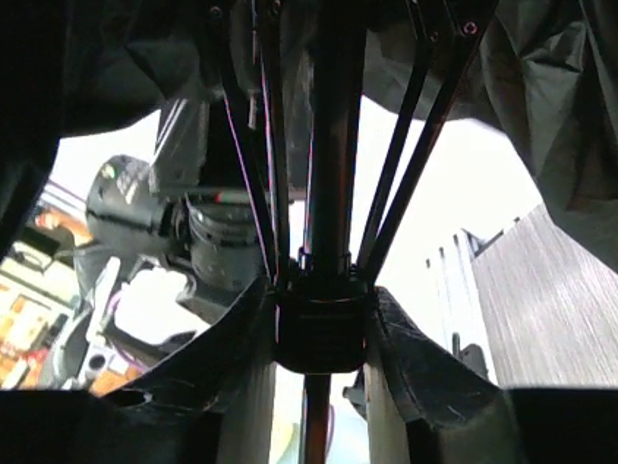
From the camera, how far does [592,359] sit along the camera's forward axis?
1.676 ft

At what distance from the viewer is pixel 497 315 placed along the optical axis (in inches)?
25.97

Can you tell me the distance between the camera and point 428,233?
33.41 inches

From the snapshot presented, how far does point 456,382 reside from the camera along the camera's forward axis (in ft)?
0.264

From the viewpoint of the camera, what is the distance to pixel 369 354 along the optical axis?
117 mm

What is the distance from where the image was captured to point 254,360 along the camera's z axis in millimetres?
95

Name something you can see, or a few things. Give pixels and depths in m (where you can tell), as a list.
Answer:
- shaft (333, 90): 0.122 m
- ribs (426, 120)

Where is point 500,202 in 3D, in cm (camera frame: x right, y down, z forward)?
(26.2, -4.0, 77.4)

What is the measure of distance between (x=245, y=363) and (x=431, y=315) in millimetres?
718

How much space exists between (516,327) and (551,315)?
4.8cm

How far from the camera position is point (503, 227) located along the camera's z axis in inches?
29.22

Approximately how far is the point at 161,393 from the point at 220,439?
0.039 ft

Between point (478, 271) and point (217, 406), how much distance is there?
706 millimetres

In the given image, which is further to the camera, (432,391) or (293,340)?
(293,340)

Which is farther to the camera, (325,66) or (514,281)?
(514,281)

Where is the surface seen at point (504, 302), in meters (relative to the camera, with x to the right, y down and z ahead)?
(0.228, 0.082, 0.661)

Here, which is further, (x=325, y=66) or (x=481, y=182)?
(x=481, y=182)

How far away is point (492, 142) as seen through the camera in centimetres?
73.8
